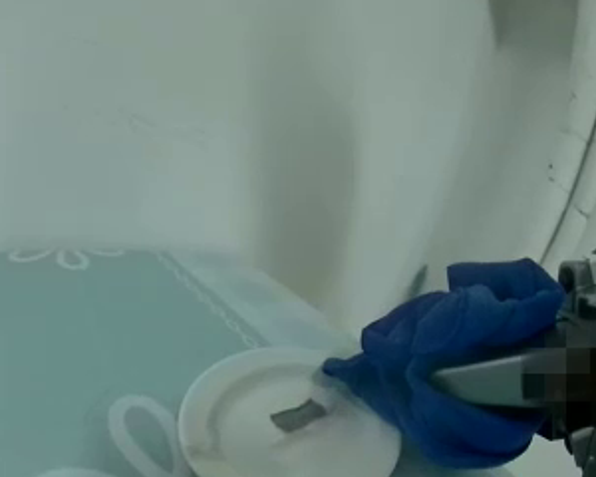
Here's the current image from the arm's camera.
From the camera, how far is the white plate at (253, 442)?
It's 14.6 cm away.
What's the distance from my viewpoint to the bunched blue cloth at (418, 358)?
I'd estimate 18.4 cm.
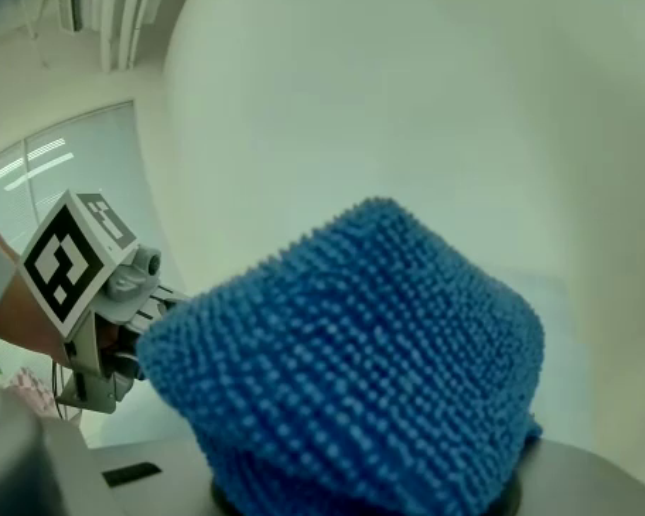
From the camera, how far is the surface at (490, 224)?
It's 29.0 cm away.
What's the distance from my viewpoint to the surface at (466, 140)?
I'd estimate 28.3 cm.
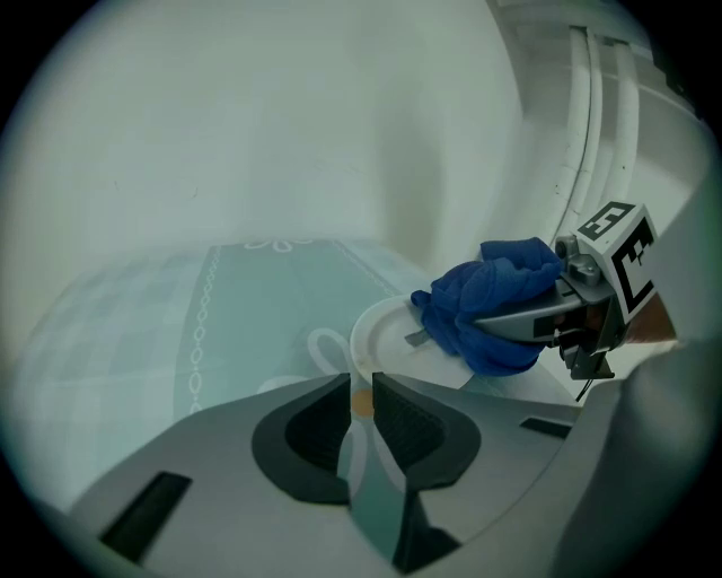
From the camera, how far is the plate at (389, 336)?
It's 17.9 cm away.
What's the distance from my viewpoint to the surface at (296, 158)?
I'd estimate 27.9 cm.
